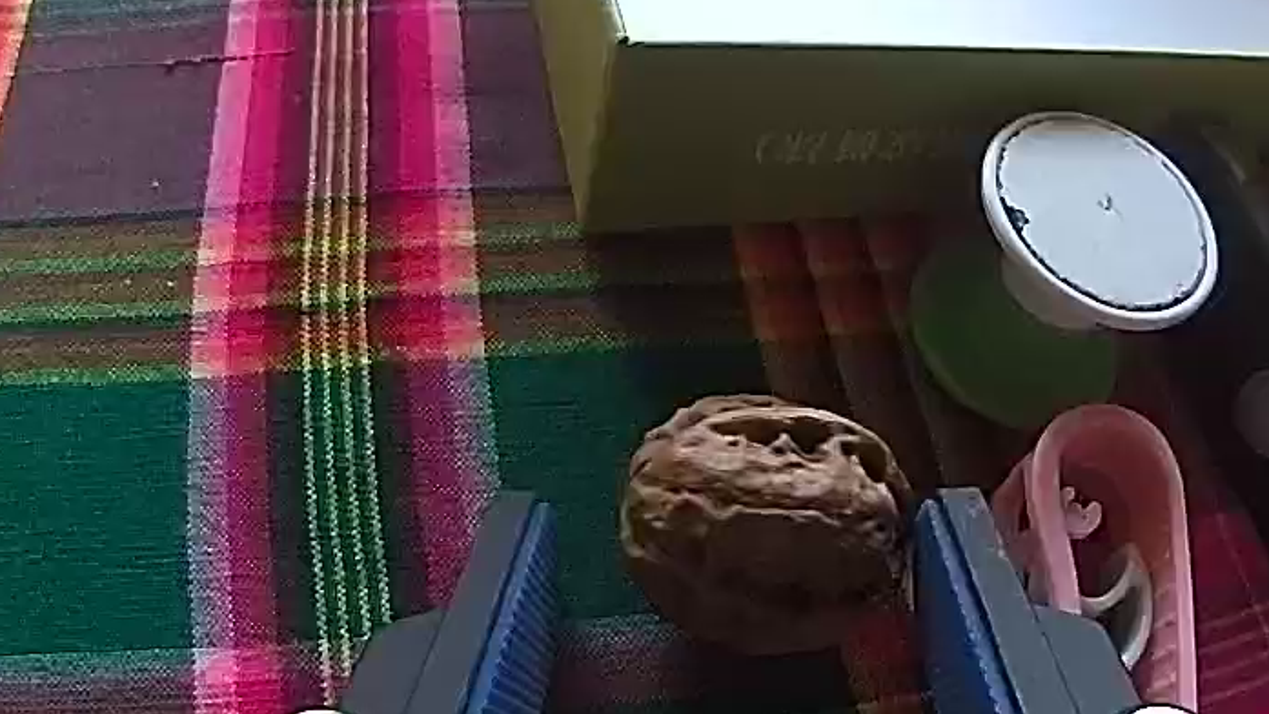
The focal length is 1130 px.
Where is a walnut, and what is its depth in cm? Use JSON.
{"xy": [756, 507], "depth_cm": 11.2}
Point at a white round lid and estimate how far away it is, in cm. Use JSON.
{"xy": [1091, 210], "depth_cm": 13.6}
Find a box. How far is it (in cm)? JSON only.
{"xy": [736, 79], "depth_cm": 13.5}
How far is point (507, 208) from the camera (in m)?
0.16
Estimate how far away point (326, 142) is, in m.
0.16
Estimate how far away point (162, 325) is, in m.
0.13
